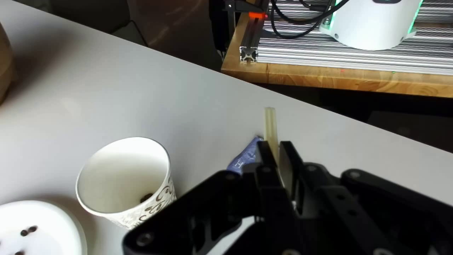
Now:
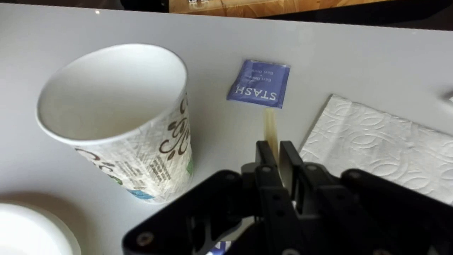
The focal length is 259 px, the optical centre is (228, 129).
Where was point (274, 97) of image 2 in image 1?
hidden
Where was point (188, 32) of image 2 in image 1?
[224, 94]
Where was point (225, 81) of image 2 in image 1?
[233, 150]
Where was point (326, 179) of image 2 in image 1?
on the gripper
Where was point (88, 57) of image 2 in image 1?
[120, 141]
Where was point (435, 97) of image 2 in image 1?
hidden
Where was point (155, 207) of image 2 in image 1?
hidden
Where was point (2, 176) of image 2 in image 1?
[65, 179]
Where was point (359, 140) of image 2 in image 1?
hidden
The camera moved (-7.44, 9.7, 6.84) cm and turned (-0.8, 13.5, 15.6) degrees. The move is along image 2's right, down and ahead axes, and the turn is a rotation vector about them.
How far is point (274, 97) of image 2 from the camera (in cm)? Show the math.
Same point in image 1: hidden, so can't triangulate
Depth by eye ≈ 29.5 cm
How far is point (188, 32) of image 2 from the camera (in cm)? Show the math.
Same point in image 1: (224, 94)
Lens distortion: small
With the camera's turn undone = (224, 94) rotated by (0.8, -13.5, -15.6) degrees = (152, 100)
Disparity in y = 100 - 32 = 68 px
Pixels from centre = 100 - 129 = -29 px
Depth = (focal length × move down - pixels from centre × move ahead) / disparity = (259 × 9.7 - (-29) × 6.84) / 68 = (2512.3 - (-198.36)) / 68 = 2710.66 / 68 = 39.9 cm
